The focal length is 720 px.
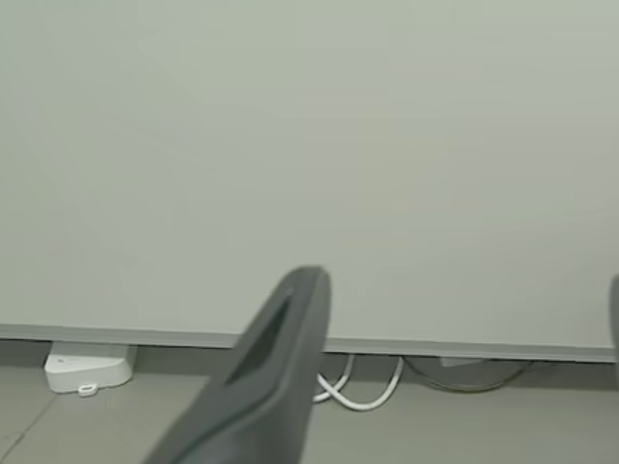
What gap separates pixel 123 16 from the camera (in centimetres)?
68.6

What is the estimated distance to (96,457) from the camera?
80.8 cm

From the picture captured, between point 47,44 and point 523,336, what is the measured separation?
0.55 m

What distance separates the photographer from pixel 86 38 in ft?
2.32

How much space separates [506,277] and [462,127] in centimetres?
17.1

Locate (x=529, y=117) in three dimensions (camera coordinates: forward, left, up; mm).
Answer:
(634, -199, 107)

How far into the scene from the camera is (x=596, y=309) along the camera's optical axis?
71.3 centimetres

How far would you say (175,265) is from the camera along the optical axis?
0.81 meters

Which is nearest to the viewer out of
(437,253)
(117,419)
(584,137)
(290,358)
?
(290,358)

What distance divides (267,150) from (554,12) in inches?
11.73

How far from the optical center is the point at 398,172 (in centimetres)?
69.3

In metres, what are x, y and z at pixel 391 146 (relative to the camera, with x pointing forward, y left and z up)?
(0.682, -0.077, 0.082)

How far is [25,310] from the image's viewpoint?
888 millimetres

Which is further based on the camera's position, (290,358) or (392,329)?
(392,329)

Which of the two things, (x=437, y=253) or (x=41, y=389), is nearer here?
(x=437, y=253)

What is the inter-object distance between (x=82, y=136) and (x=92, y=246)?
12.7 cm

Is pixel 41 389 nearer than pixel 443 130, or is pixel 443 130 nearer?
pixel 443 130

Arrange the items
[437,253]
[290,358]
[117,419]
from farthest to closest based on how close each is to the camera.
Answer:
[117,419], [437,253], [290,358]

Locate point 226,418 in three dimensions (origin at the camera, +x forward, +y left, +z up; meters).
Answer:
(0.081, 0.009, -0.020)

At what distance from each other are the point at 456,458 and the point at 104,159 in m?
0.47

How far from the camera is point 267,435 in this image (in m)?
0.08

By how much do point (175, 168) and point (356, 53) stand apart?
0.22 meters

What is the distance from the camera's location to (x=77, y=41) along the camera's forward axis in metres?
0.71
